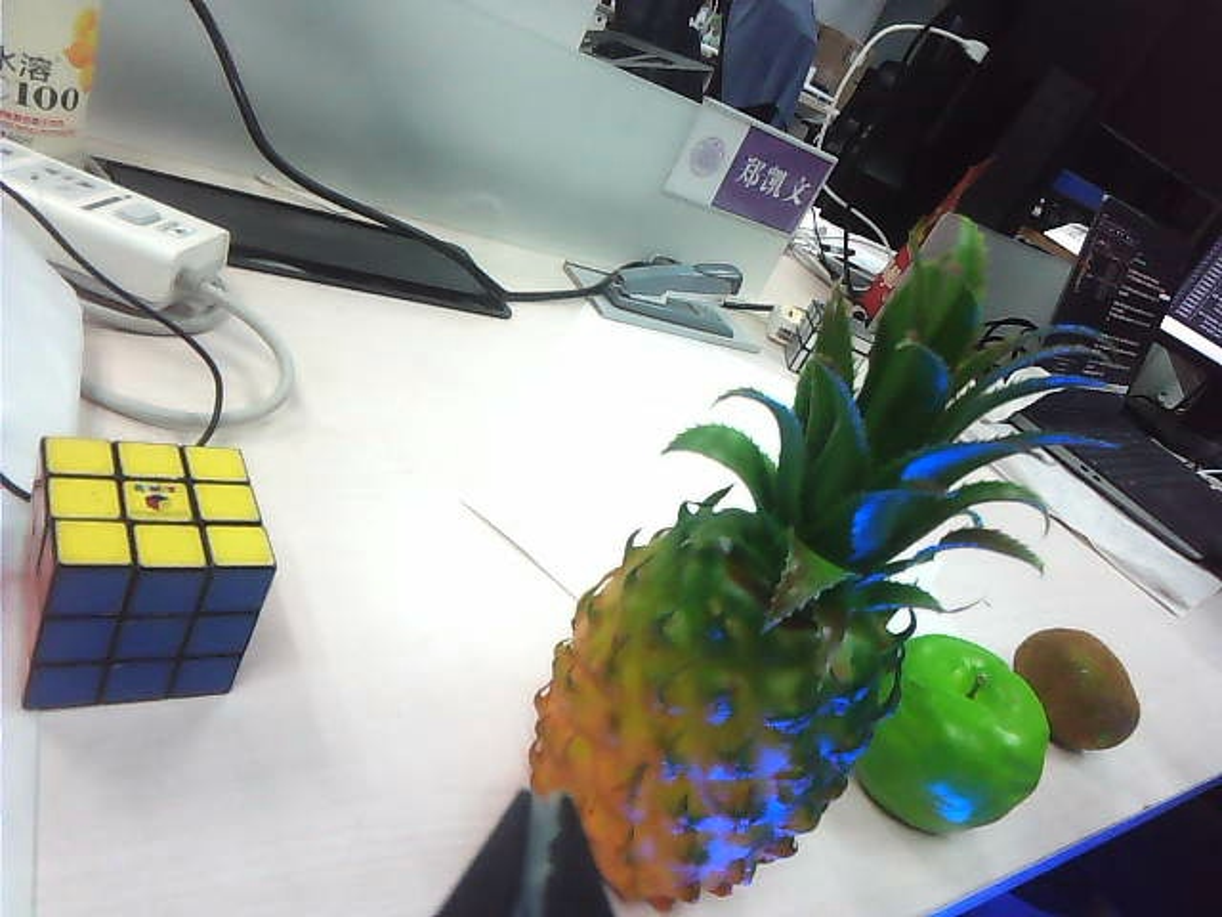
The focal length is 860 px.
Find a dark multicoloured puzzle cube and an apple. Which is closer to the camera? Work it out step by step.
Dark multicoloured puzzle cube: pixel (155, 564), depth ≈ 23.8 cm
Apple: pixel (951, 763), depth ≈ 34.6 cm
Compare the depths: 23.8 < 34.6
Closer to the camera: dark multicoloured puzzle cube
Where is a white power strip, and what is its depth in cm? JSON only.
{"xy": [155, 249], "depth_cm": 40.3}
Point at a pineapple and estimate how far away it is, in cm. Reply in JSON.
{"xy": [718, 692], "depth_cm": 24.2}
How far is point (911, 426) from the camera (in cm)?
21.5
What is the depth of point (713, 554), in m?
0.250
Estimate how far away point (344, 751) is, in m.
0.286
